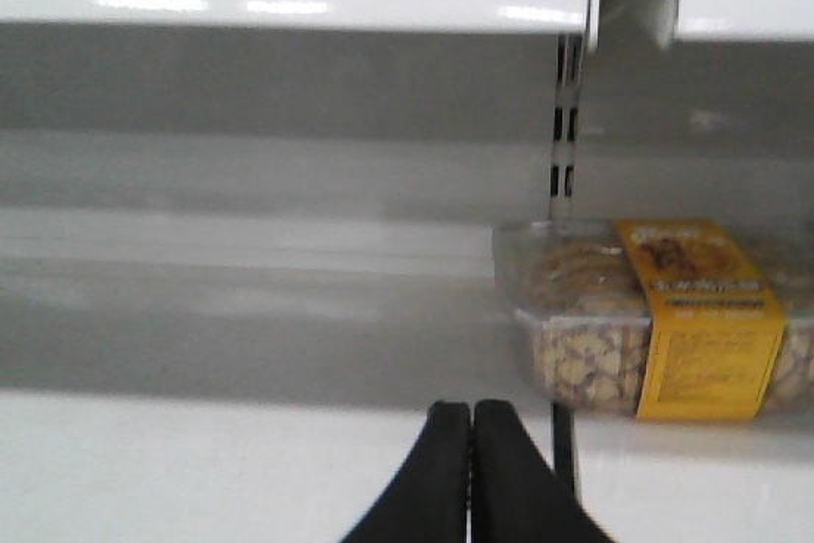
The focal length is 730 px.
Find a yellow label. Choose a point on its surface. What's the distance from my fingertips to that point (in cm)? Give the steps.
Where the fingertips would meet: at (470, 453), depth: about 12.0 cm
Yellow label: at (694, 317), depth: about 40.9 cm
Ahead = object depth - fingertip depth = 40.9 - 12.0 = 28.9 cm
Right of the fingertips: about 12.5 cm
Down from the fingertips: about -0.4 cm
Straight-line distance = sqrt(ahead^2 + right^2 + down^2) = sqrt(28.9^2 + 12.5^2 + (-0.4)^2) = 31.5 cm
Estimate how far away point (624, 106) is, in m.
0.578
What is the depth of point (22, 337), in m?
0.577
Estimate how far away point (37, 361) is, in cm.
54.6
